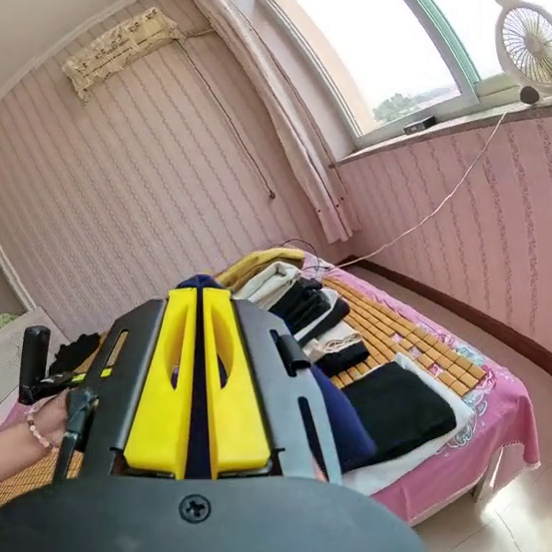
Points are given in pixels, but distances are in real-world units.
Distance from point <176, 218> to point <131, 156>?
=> About 0.64 m, straight-line.
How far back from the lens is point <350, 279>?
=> Point <350, 279> sits about 0.99 m away.
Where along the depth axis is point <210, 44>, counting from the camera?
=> It's roughly 1.81 m from the lens.
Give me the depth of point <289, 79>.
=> Estimated at 1.64 m.
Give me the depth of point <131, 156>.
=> About 1.93 m.
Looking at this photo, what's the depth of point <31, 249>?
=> About 1.88 m.
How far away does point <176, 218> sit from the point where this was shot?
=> 2.12 m, roughly.
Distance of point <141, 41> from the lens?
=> It's roughly 1.56 m from the lens.
